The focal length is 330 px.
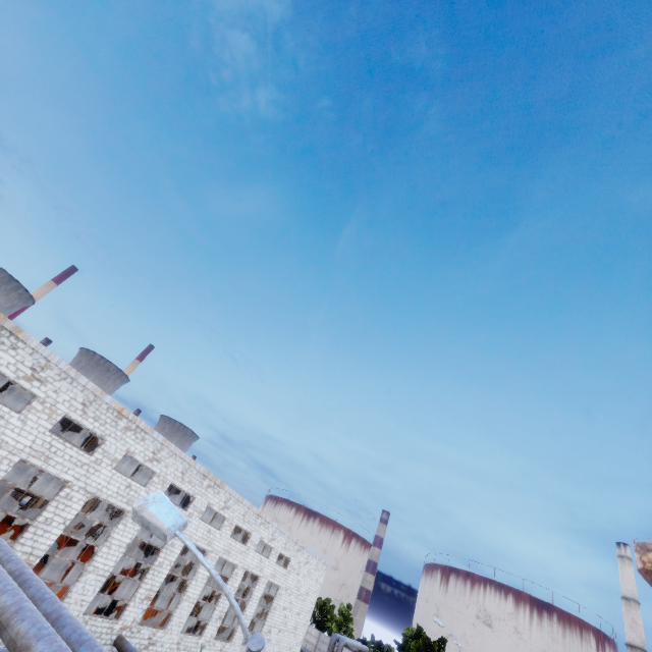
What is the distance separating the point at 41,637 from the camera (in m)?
6.10

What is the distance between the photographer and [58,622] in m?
7.10

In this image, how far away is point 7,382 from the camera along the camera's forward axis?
95.6 feet

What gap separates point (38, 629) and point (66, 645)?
70 cm

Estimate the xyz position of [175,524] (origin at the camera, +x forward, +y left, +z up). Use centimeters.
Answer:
(507, 234, -308)

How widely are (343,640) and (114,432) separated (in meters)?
38.9

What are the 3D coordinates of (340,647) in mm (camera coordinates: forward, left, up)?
(37812, -1713, -37281)

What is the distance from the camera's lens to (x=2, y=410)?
50.4 feet

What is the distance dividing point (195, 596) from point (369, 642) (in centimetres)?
4264

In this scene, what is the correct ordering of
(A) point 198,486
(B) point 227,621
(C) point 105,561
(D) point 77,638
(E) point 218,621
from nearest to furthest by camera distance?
1. (D) point 77,638
2. (C) point 105,561
3. (A) point 198,486
4. (E) point 218,621
5. (B) point 227,621

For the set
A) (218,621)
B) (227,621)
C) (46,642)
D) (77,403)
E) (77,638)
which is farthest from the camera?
(227,621)

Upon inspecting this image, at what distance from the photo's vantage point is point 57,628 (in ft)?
23.0

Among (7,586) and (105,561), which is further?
(105,561)

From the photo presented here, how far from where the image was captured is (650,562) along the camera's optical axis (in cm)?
6688

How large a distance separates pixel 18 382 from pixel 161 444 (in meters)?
9.20

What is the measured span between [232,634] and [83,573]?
58.9 ft

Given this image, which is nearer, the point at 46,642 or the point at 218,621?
the point at 46,642

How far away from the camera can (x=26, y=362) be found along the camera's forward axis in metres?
16.1

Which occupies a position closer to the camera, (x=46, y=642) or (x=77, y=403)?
(x=46, y=642)

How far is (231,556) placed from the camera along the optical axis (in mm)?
28406

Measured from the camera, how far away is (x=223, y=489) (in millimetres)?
27266

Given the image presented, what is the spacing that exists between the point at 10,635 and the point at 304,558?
127 feet

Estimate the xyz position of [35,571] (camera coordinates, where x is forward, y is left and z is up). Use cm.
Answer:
(1928, 1720, -1449)
